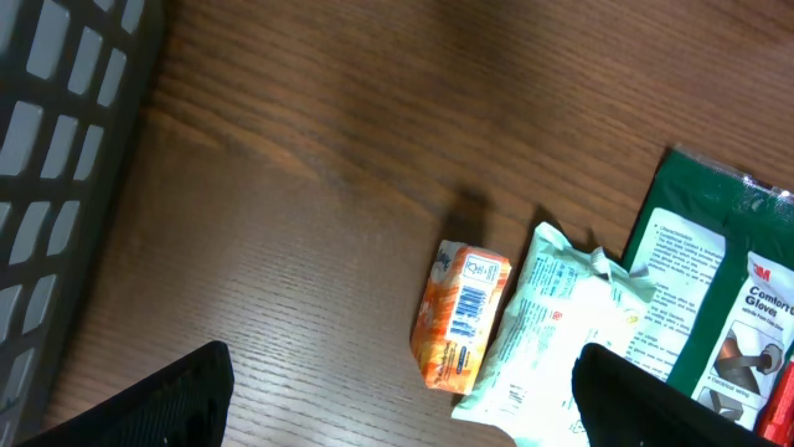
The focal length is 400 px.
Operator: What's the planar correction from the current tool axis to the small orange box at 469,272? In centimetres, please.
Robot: Move 3.5 centimetres to the right and 3.9 centimetres down.
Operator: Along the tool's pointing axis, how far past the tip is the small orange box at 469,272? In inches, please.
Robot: 4.0 inches along the approach axis.
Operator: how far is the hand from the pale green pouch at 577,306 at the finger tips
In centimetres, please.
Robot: I estimate 17.4 centimetres.
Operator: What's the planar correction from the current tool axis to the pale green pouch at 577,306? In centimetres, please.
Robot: The sideways and vertical offset from the gripper's axis to the pale green pouch at 577,306 is 10.4 centimetres to the right and 7.4 centimetres down.
